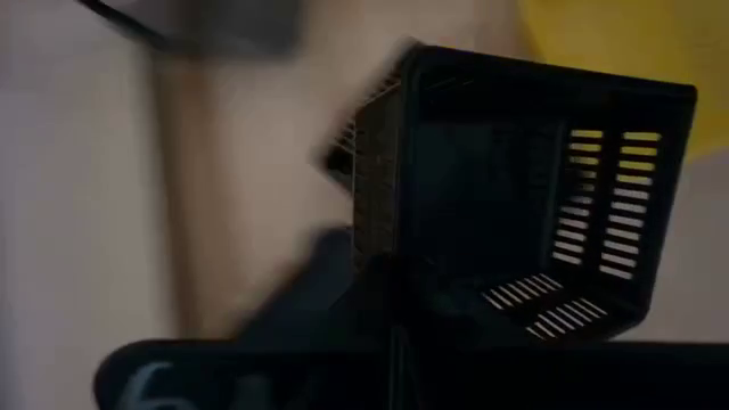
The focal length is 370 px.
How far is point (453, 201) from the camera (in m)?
0.179
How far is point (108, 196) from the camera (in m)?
0.310
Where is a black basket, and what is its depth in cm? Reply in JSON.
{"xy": [519, 153], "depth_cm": 18.7}
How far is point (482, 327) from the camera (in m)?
0.064
